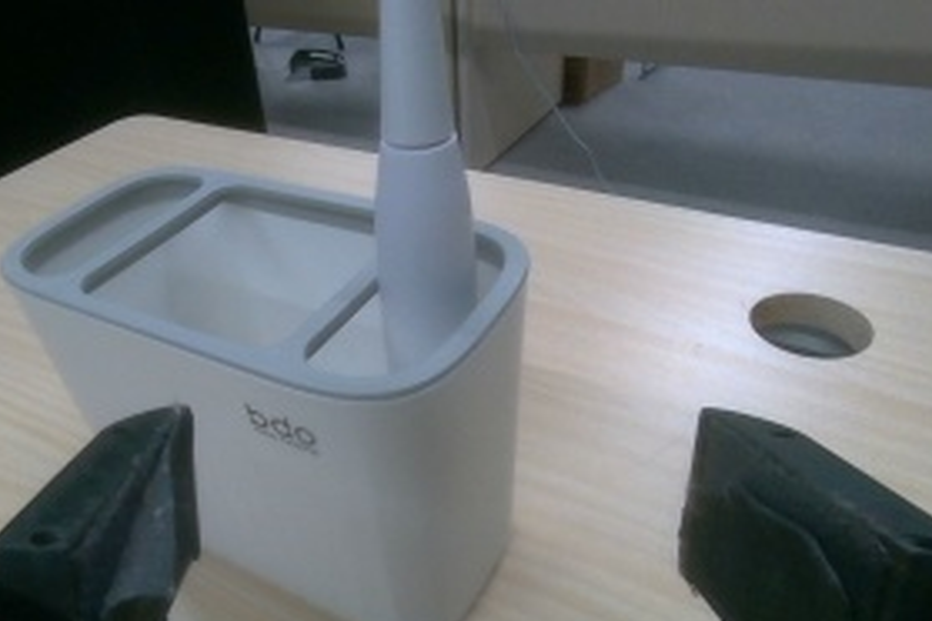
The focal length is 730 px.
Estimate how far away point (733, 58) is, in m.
1.431
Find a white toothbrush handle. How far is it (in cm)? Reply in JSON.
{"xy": [425, 185], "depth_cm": 15.6}
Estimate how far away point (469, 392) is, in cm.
17.0
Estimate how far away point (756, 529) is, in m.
0.082
